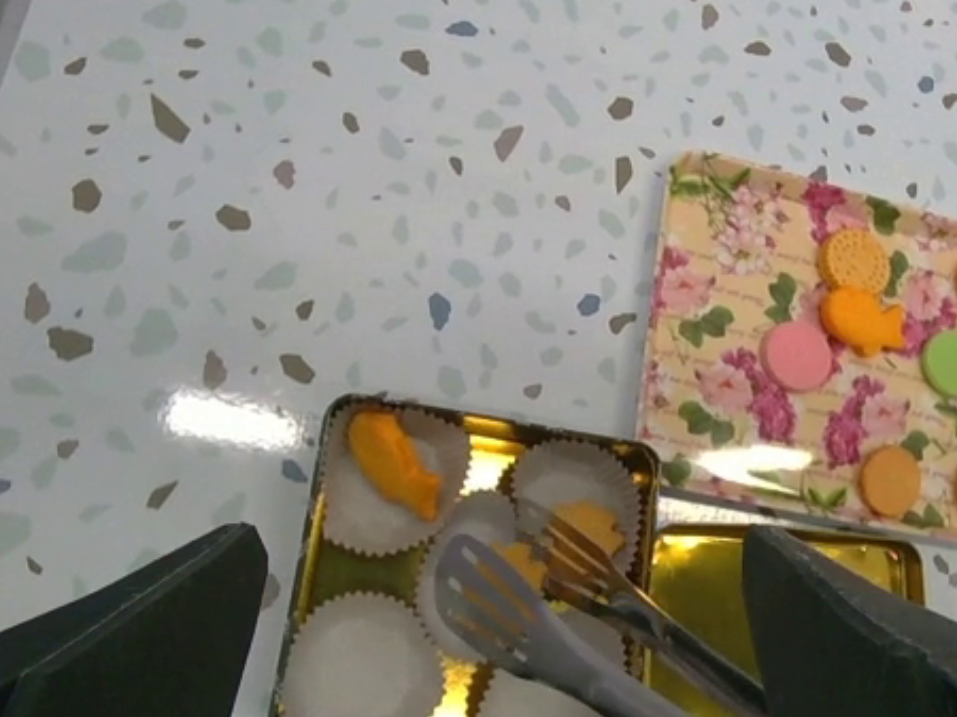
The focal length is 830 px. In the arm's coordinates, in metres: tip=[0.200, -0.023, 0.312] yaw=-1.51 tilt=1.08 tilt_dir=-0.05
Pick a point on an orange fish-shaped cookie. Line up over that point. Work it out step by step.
Orange fish-shaped cookie: at (394, 462)
Going straight down, the gripper lands at: (405, 576)
Gap right in the image ~ -0.009 m
Gap up in the image ~ 0.056 m
Image right, in the arm's axes = (cos(yaw), sin(yaw)) = (cos(-1.51), sin(-1.51)) = (0.061, -0.998)
Image up, in the arm's axes = (-sin(yaw), cos(yaw)) = (0.998, 0.061)
Move = gap right * image right + gap up * image up = -0.009 * (0.061, -0.998) + 0.056 * (0.998, 0.061) = (0.055, 0.012) m
New position = tip + move = (0.200, -0.023) + (0.055, 0.012) = (0.255, -0.011) m
Distance to move = sqrt(0.055**2 + 0.012**2) = 0.056 m
Lined up before the move (within 0.02 m)? 0.056 >= 0.02, so no
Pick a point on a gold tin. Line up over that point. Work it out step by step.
Gold tin: at (490, 420)
Going straight down, the gripper lands at: (405, 576)
Gap right in the image ~ 0.038 m
Gap up in the image ~ 0.078 m
Image right, in the arm's axes = (cos(yaw), sin(yaw)) = (cos(-1.51), sin(-1.51)) = (0.061, -0.998)
Image up, in the arm's axes = (-sin(yaw), cos(yaw)) = (0.998, 0.061)
Move = gap right * image right + gap up * image up = 0.038 * (0.061, -0.998) + 0.078 * (0.998, 0.061) = (0.080, -0.033) m
New position = tip + move = (0.200, -0.023) + (0.080, -0.033) = (0.280, -0.056) m
Distance to move = sqrt(0.080**2 + (-0.033)**2) = 0.087 m
Lined up before the move (within 0.02 m)? 0.087 >= 0.02, so no
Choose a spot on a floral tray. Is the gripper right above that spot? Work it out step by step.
Floral tray: at (724, 345)
Going straight down, the gripper lands at: (405, 576)
Gap right in the image ~ 0.187 m
Gap up in the image ~ 0.139 m
Image right, in the arm's axes = (cos(yaw), sin(yaw)) = (cos(-1.51), sin(-1.51)) = (0.061, -0.998)
Image up, in the arm's axes = (-sin(yaw), cos(yaw)) = (0.998, 0.061)
Move = gap right * image right + gap up * image up = 0.187 * (0.061, -0.998) + 0.139 * (0.998, 0.061) = (0.150, -0.178) m
New position = tip + move = (0.200, -0.023) + (0.150, -0.178) = (0.350, -0.201) m
Distance to move = sqrt(0.150**2 + (-0.178)**2) = 0.233 m
Lined up (within 0.02 m)? 0.233 >= 0.02, so no
